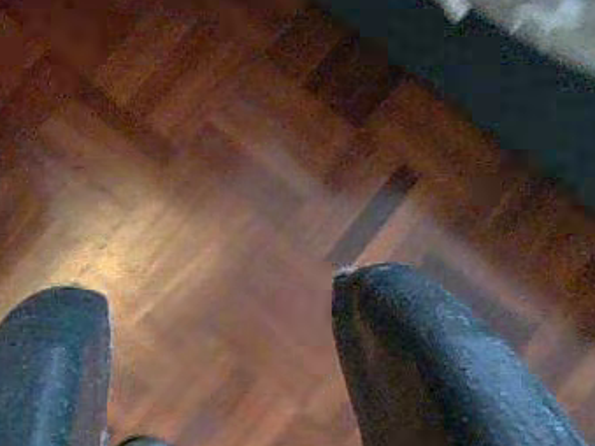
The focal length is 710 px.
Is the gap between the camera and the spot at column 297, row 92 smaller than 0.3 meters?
no
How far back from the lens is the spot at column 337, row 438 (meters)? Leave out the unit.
0.634
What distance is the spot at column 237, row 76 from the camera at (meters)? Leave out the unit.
0.664
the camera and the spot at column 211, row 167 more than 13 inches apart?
yes
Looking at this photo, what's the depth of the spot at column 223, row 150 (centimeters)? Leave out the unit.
65.7
